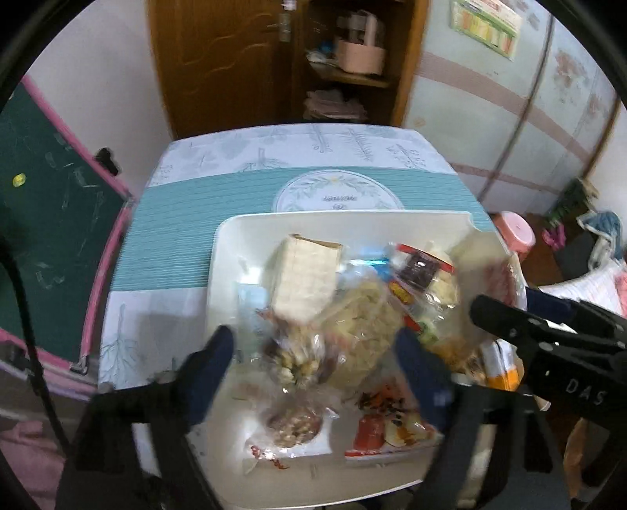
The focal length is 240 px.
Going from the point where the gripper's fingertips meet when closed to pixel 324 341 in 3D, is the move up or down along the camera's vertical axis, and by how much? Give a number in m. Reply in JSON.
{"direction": "down", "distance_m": 0.025}

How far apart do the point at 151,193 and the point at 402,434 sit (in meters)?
0.505

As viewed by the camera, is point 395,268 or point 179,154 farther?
point 179,154

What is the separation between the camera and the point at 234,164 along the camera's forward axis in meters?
0.408

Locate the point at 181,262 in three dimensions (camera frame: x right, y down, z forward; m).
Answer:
(-0.174, -0.004, 0.289)

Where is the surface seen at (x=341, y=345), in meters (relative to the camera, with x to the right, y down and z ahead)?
(0.023, 0.061, 0.178)

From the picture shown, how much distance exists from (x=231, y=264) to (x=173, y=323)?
108 mm

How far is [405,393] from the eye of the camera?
0.513 feet

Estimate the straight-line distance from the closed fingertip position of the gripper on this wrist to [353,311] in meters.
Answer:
0.069

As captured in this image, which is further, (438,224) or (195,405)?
(438,224)

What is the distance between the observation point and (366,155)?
441 millimetres

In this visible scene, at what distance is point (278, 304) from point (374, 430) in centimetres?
13.2

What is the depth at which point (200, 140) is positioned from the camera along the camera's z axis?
0.471 metres

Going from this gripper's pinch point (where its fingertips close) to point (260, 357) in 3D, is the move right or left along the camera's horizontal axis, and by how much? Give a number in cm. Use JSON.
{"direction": "left", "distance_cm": 4.2}

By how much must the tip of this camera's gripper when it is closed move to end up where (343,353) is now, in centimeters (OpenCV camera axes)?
(2.4, 3.2, 4.5)

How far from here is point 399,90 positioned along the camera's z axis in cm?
70.3

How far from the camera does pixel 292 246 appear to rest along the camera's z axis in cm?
23.1

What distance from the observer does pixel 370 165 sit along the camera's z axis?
42.1 centimetres

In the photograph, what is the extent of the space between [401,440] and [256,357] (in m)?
0.136

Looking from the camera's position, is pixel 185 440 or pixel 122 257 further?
pixel 122 257

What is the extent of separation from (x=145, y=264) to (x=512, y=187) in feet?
6.296

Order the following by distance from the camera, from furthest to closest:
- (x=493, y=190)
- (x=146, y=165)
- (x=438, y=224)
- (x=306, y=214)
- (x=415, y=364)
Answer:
1. (x=493, y=190)
2. (x=146, y=165)
3. (x=438, y=224)
4. (x=306, y=214)
5. (x=415, y=364)

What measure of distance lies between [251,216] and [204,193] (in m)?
0.205

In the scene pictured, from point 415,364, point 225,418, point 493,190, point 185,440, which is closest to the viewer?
point 185,440

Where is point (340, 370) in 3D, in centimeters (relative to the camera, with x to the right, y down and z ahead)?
(2.2, 8.0, 17.3)

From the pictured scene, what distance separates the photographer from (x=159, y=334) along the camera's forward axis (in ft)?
0.766

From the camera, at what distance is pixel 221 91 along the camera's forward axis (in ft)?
3.662
